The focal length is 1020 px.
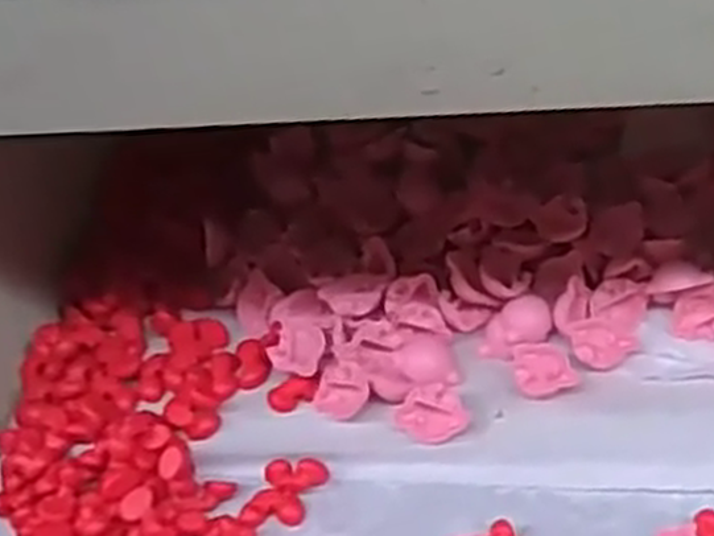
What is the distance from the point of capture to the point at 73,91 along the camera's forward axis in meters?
0.397

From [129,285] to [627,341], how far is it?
0.291 meters

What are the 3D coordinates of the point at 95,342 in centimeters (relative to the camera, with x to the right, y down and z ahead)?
(-13.4, 3.8, 62.1)

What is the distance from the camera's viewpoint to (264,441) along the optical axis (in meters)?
0.574

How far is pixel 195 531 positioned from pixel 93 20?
275 mm

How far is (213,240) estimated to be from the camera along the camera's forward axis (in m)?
0.636

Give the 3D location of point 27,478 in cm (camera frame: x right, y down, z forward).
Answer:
(-15.4, 10.2, 58.3)

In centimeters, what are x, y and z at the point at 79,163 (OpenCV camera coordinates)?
(-15.3, -6.4, 65.6)

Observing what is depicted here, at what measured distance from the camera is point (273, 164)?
68.2 centimetres

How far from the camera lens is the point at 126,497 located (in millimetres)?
562

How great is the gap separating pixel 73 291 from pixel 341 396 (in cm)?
18.2

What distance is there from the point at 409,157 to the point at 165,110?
0.895ft

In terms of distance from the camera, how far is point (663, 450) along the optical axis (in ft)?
1.647

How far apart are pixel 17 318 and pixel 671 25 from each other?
0.424 metres

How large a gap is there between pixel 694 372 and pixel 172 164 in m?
0.351

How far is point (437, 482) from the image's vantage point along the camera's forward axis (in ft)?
1.734

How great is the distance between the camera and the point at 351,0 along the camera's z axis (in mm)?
345

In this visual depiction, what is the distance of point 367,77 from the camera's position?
368mm
